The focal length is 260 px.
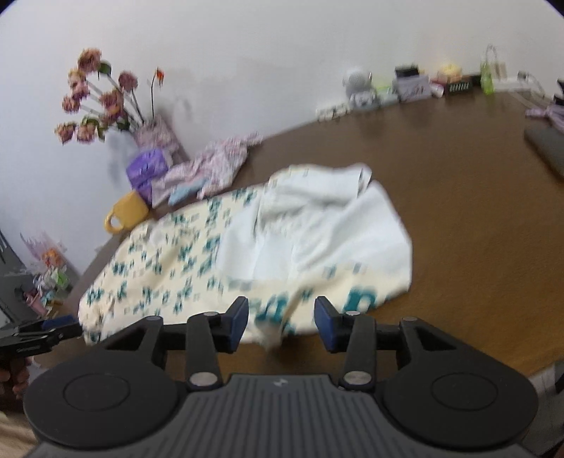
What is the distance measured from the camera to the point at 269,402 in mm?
48

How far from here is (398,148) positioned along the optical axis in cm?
40.9

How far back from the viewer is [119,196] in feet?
3.499

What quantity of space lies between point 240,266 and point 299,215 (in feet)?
0.318

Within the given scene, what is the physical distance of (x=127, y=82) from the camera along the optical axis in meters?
0.585

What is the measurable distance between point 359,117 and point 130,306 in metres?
0.675

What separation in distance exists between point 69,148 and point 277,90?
1.046m

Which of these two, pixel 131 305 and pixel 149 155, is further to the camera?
pixel 149 155

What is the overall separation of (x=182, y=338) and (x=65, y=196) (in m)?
1.608

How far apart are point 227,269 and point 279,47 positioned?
701 mm

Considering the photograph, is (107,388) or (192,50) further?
(192,50)

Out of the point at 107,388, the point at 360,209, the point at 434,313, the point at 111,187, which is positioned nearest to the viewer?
the point at 107,388

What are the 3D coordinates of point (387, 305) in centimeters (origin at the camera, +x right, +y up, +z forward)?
(8.8, -5.6, 20.3)

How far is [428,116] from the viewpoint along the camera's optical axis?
0.483m

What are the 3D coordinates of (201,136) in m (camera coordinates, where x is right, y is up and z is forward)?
(-0.285, 0.362, 0.859)

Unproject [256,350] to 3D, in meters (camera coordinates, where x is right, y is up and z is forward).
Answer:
(-0.023, -0.101, 0.221)

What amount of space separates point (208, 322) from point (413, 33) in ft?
2.930

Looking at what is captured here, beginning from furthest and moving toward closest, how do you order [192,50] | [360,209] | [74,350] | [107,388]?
[192,50]
[74,350]
[360,209]
[107,388]

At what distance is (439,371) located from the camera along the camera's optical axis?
0.171 feet

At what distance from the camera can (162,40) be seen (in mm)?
633

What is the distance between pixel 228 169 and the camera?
59.3 centimetres

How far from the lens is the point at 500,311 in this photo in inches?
5.77

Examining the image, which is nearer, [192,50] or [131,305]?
[131,305]
